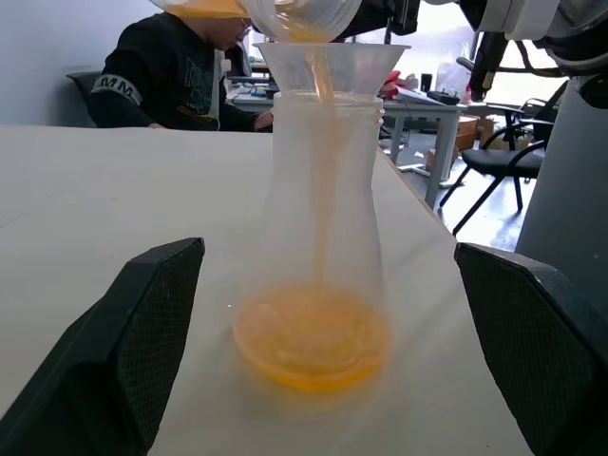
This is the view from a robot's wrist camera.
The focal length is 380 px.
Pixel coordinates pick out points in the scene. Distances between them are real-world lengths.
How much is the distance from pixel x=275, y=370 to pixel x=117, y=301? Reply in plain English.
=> Roughly 12.9cm.
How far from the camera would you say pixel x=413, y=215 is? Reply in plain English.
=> 39.2cm, roughly.
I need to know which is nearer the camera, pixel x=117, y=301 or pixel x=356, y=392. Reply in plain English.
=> The closer one is pixel x=117, y=301.
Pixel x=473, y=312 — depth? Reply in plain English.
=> Looks like 9.4cm.
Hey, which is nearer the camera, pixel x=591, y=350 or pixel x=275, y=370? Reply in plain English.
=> The nearer one is pixel x=591, y=350.
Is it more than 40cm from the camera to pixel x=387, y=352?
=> No.
